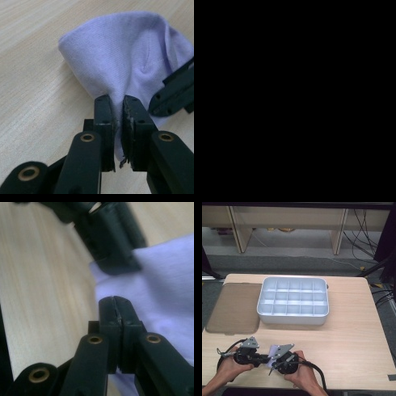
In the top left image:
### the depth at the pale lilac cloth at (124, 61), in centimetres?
It's 10.2 centimetres away.

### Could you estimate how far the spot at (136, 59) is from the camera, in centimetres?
It's 12.0 centimetres away.

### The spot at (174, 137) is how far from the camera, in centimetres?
6.5 centimetres from the camera.

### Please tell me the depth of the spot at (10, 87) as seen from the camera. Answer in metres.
Its depth is about 0.127 metres.

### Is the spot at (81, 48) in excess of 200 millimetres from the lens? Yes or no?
No.

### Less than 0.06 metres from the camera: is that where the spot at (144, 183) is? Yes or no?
No.

